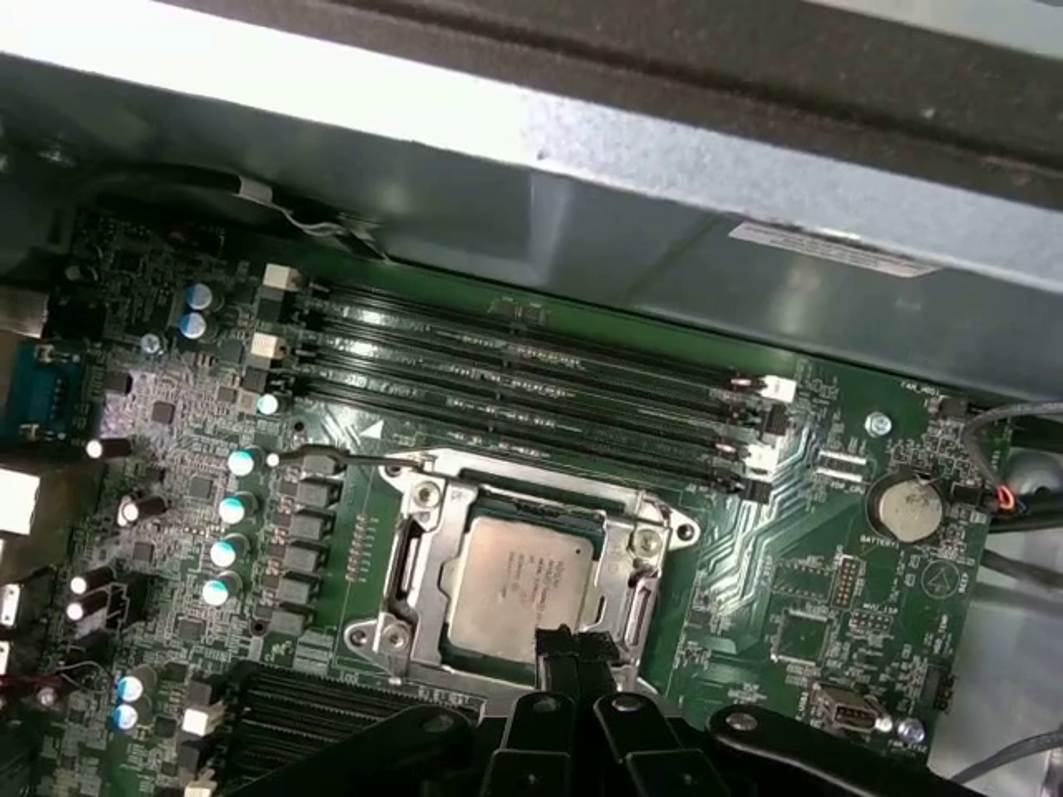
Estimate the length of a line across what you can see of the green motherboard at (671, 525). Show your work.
Real size: about 28.5 cm
Endpoints: (99, 504), (985, 537)
Apparent size = sqrt((985 - 99)^2 + (537 - 504)^2) = 887 px
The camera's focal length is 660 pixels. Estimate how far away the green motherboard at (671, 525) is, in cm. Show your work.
Distance from the camera = focal length * real size / apparent size = 660 * 28.5 / 887 = 21.2 cm
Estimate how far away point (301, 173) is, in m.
0.14
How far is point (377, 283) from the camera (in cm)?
20.4
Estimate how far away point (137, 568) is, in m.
0.21
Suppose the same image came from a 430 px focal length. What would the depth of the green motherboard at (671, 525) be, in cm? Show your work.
Distance from the camera = focal length * real size / apparent size = 430 * 28.5 / 887 = 13.8 cm
